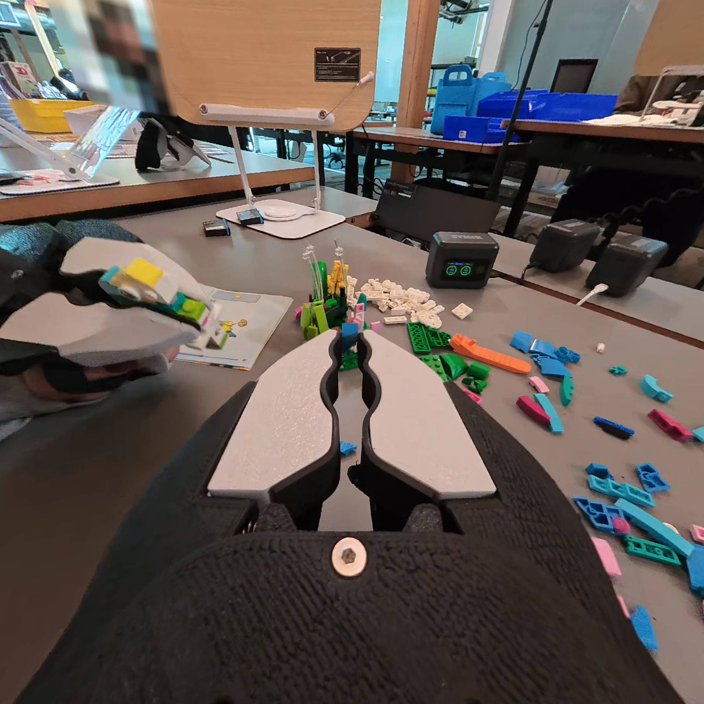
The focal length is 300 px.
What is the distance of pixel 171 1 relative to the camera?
1.415ft

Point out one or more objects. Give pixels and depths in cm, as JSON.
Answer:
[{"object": "instruction booklet", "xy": [243, 323], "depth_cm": 31.2}, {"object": "orange separator", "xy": [487, 354], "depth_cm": 27.7}, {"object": "assembly", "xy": [152, 293], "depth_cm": 11.4}]

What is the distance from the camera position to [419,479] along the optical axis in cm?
6.6

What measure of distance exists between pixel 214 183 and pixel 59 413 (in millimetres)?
604

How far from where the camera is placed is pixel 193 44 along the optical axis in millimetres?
448

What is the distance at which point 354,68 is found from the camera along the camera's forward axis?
0.45 m

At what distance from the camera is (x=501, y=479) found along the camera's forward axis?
66mm

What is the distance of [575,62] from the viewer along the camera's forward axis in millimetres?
1750

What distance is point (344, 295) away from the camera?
0.25 m

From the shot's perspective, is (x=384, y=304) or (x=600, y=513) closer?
(x=600, y=513)

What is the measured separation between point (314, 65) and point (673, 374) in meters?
0.60

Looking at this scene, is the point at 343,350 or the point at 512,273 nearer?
the point at 343,350

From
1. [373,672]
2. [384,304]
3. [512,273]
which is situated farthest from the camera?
[512,273]

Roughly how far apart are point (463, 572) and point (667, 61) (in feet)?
5.63

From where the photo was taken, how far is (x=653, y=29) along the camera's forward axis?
0.97m

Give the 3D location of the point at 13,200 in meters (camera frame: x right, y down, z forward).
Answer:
(-0.530, -0.237, 0.462)

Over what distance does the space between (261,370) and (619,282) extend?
44.4cm

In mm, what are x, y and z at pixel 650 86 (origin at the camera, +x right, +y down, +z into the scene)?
(1248, -1111, 1235)
